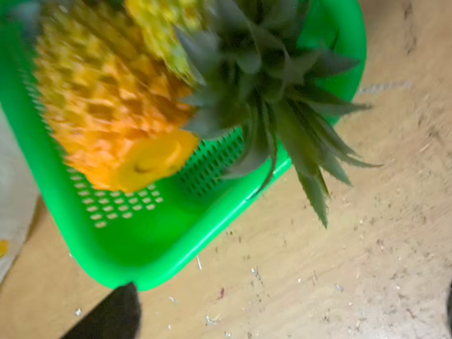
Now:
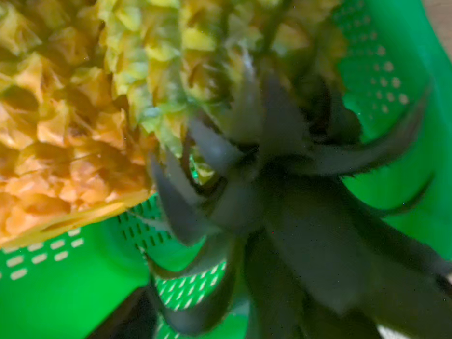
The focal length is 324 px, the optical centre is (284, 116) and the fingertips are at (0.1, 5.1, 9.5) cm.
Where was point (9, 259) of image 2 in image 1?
[120, 207]
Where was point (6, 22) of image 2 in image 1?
[91, 43]
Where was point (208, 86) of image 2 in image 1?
[197, 16]
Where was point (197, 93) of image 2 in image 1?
[193, 23]
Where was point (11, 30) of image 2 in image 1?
[94, 46]
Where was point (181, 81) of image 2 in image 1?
[185, 22]
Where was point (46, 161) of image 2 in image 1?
[128, 107]
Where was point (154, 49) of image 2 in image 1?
[168, 13]
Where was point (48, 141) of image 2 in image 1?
[127, 97]
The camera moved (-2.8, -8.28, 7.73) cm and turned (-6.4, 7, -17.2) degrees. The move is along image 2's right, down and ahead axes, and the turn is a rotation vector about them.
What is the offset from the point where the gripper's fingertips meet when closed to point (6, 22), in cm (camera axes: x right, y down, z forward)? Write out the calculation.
Same point in image 1: (91, 43)
Lens distortion: small
Corrected for the turn = (91, 43) rotated by (6.4, -7, 17.2) degrees = (64, -72)
Parallax in y = -72 - 22 = -94 px
Pixels from centre = -72 - 116 = -188 px
Depth = (focal length * move down - pixels from centre * move ahead) / parallax = (324 * (-8.28) - (-188) * 7.73) / (-94) = (-2682.72 - (-1453.24)) / (-94) = -1229.48 / (-94) = 13.1 cm
Right of the camera ~ -11.3 cm
Down from the camera ~ -3.6 cm
Offset = (right, down, depth) - fingertips = (-11.3, -3.6, 13.1) - (0.1, 5.1, 9.5) = (-11.4, -8.7, 3.6) cm
Between the fingers? no
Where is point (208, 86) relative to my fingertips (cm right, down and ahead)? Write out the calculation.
Same point in image 1: (197, 16)
Lens distortion: small
Corrected for the turn = (197, 16) rotated by (6.4, -7, 17.2) degrees = (191, -59)
Parallax in y = -59 - 86 = -145 px
Pixels from centre = -59 - 116 = -175 px
Depth = (focal length * move down - pixels from centre * move ahead) / parallax = (324 * (-8.28) - (-175) * 7.73) / (-145) = (-2682.72 - (-1352.75)) / (-145) = -1329.97 / (-145) = 9.2 cm
Right of the camera = (x - centre x) * depth / focal length = (208 - 284) * 9.2 / 324 = -2.2 cm
Down from the camera = (y - centre y) * depth / focal length = (86 - 116) * 9.2 / 324 = -0.9 cm
Offset = (right, down, depth) - fingertips = (-2.2, -0.9, 9.2) - (0.1, 5.1, 9.5) = (-2.3, -6.0, -0.3) cm
Between the fingers? no
